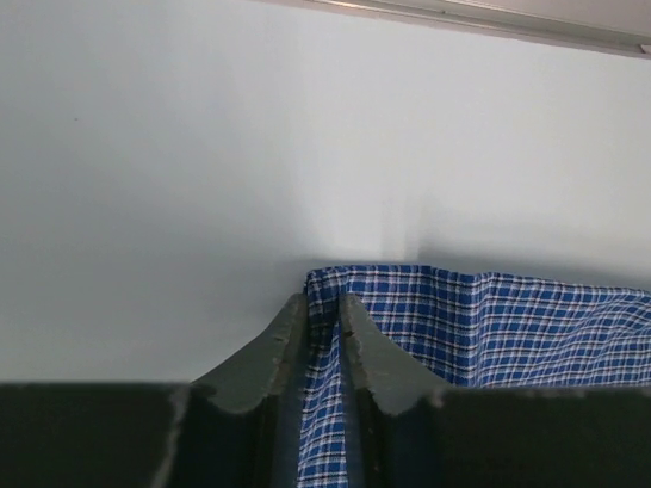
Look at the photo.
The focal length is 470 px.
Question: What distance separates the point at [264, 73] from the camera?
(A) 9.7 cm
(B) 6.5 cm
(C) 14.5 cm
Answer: (C) 14.5 cm

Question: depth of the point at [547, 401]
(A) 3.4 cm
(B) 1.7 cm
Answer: (A) 3.4 cm

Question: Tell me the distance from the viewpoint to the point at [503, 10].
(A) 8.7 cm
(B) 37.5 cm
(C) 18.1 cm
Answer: (C) 18.1 cm

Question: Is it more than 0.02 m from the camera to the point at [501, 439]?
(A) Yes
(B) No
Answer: (A) Yes

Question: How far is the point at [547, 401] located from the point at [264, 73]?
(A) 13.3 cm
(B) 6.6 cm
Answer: (A) 13.3 cm

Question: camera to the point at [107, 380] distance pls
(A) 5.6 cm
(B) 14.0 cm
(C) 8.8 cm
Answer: (B) 14.0 cm

